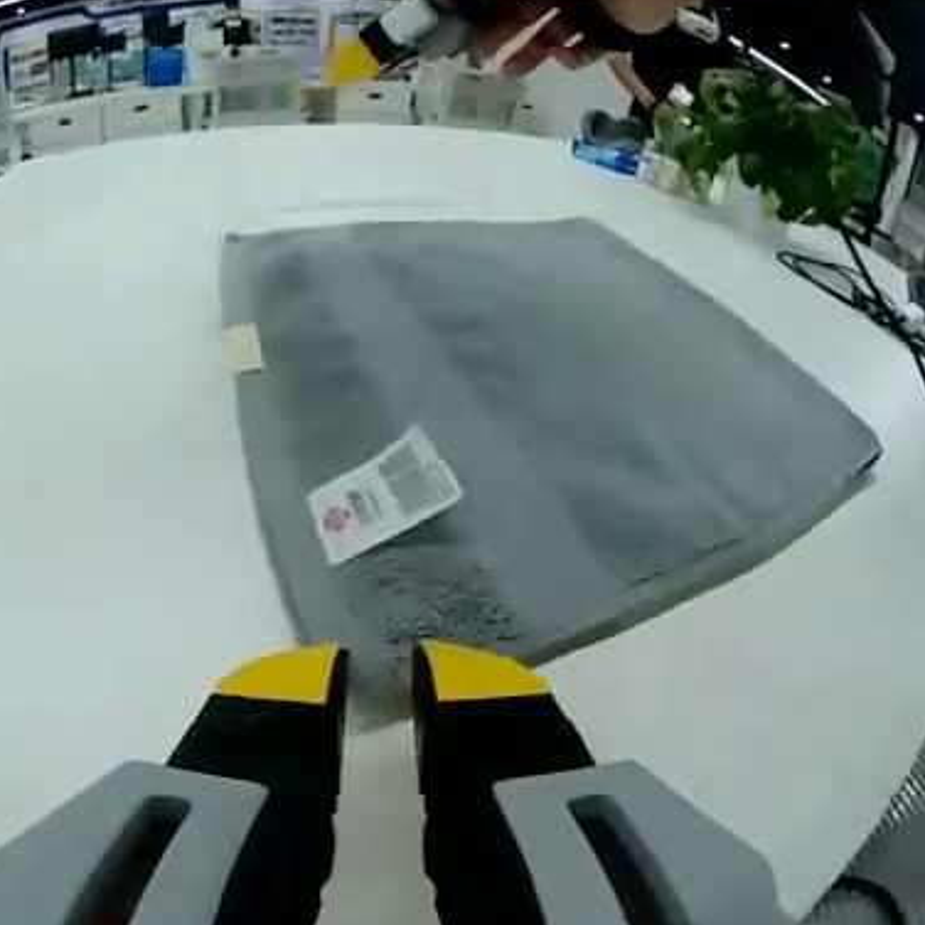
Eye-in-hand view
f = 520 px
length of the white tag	5 centimeters
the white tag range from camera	18 centimeters
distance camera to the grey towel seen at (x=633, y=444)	23 centimeters
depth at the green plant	55 centimeters
